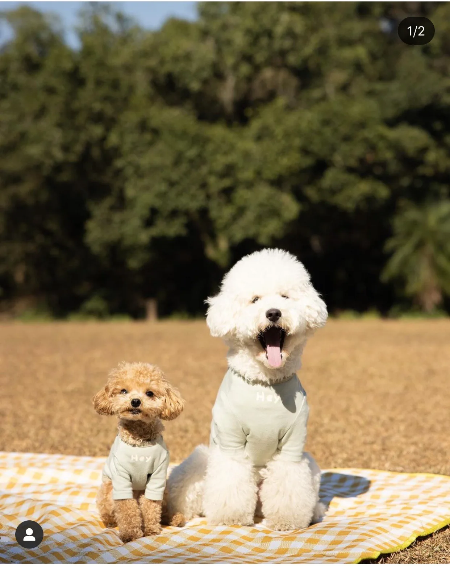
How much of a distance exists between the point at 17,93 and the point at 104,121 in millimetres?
2578

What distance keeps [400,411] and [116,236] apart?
10636mm

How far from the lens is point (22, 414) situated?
20.0 ft

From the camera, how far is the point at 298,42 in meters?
15.5

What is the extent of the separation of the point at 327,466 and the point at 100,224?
12.2m

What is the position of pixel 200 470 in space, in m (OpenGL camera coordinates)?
(-0.13, -1.02, -3.35)

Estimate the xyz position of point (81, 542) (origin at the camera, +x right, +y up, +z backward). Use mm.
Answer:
(-658, -1194, -2844)

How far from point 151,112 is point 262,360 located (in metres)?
13.4

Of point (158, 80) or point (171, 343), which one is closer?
point (171, 343)

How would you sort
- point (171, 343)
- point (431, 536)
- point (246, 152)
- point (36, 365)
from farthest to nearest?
point (246, 152)
point (171, 343)
point (36, 365)
point (431, 536)

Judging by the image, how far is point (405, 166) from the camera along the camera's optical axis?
17.1 meters

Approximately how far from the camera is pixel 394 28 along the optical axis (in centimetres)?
2078

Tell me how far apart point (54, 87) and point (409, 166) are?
9661 mm

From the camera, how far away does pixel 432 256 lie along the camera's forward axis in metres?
16.1

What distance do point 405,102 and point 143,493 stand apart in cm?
1521

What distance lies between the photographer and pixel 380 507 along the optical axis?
11.3 ft

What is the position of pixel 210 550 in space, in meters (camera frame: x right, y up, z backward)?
(-0.06, -1.20, -2.77)

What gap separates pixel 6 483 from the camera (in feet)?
12.7

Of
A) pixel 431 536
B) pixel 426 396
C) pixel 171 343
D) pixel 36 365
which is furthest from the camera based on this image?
pixel 171 343

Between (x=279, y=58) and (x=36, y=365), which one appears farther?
(x=279, y=58)

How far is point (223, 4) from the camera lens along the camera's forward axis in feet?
49.6

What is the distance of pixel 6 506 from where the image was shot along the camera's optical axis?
3.38 metres

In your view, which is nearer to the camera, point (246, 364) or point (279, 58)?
point (246, 364)
